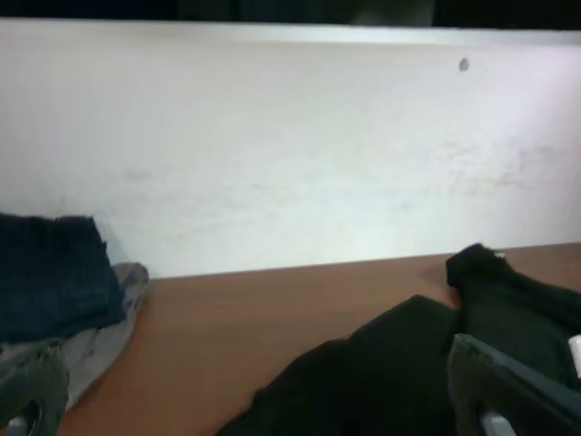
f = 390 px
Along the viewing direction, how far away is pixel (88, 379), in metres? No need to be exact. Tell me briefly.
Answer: From where the picture was taken, pixel (88, 379) is about 0.38 m away.
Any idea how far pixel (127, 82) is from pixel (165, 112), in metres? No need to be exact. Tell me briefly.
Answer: The segment joining pixel (127, 82) and pixel (165, 112) has a length of 0.06 m.
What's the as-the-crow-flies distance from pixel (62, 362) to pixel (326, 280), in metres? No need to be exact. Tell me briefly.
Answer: The Euclidean distance from pixel (62, 362) to pixel (326, 280) measures 0.56 m.
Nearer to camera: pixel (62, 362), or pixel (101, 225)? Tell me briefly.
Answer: Comparing pixel (62, 362) with pixel (101, 225), the nearer to the camera is pixel (62, 362).
